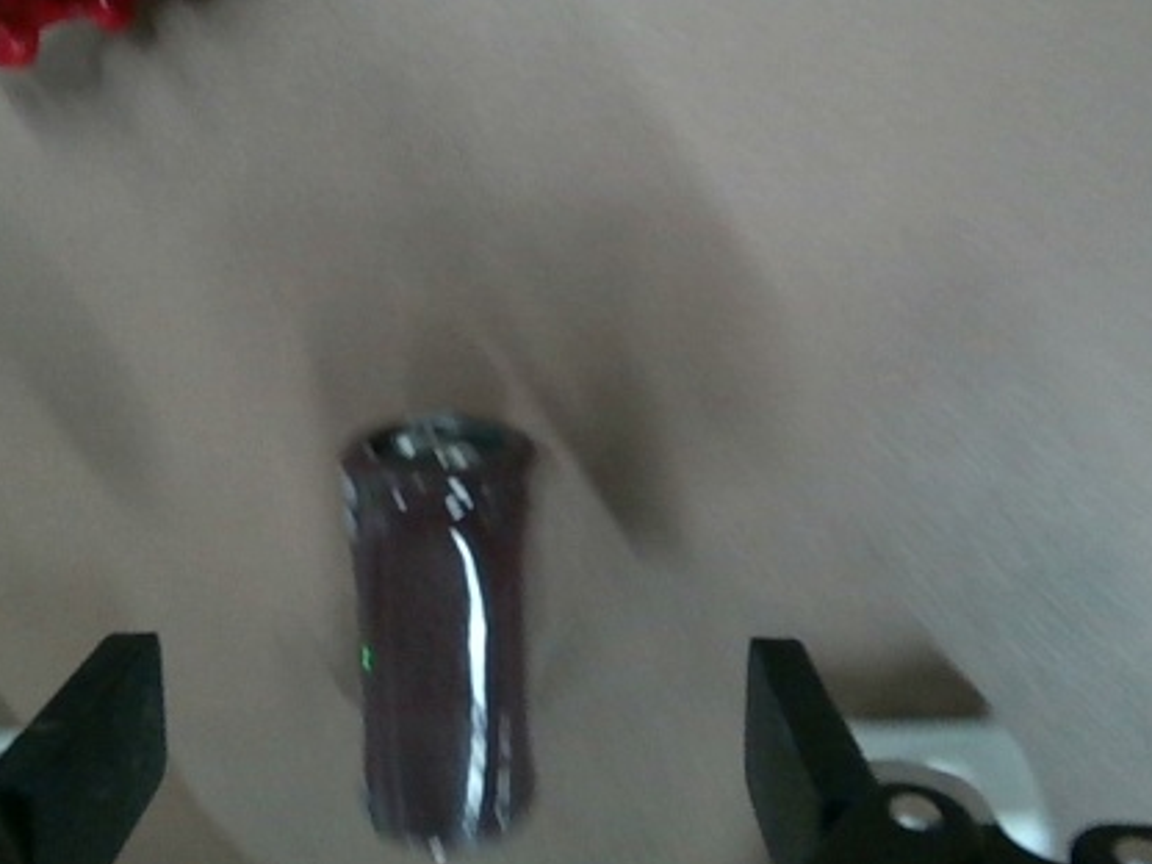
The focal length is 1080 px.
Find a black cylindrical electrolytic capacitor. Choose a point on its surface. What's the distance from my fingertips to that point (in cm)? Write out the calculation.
Where the fingertips would meet: at (453, 702), depth ≈ 16.4 cm
Black cylindrical electrolytic capacitor: at (441, 480), depth ≈ 16.0 cm
Ahead = object depth - fingertip depth = 16.0 - 16.4 = -0.4 cm
Right of the fingertips ≈ -0.1 cm
Down from the fingertips ≈ -3.5 cm
Total distance = sqrt(ahead^2 + right^2 + down^2) = sqrt((-0.4)^2 + (-0.1)^2 + (-3.5)^2) = 3.5 cm
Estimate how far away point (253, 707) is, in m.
0.197
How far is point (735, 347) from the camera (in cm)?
17.2
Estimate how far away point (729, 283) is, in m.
0.170
